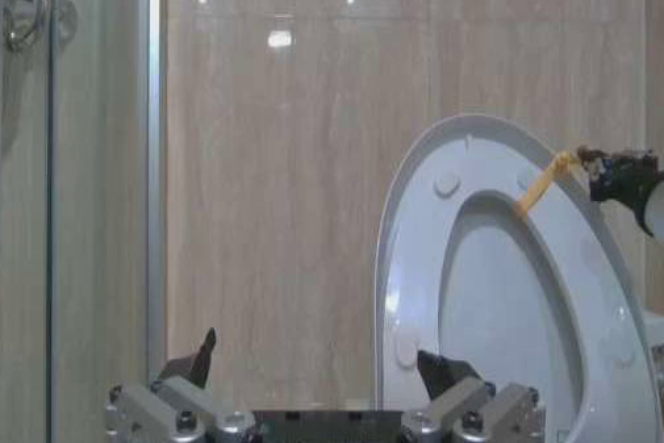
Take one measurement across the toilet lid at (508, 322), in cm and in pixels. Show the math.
Physical size ≈ 37.6 cm
Edges: (376, 322), (642, 322)
Size in the image = 642 - 376 = 266 px
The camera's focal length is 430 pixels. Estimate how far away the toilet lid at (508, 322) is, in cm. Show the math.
Distance = focal length * physical size / size in the image = 430 * 37.6 / 266 = 60.8 cm
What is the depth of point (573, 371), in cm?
61.7
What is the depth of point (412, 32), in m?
0.949
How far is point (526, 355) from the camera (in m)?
0.650
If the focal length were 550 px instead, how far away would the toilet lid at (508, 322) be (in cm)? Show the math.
Distance = focal length * physical size / size in the image = 550 * 37.6 / 266 = 77.7 cm
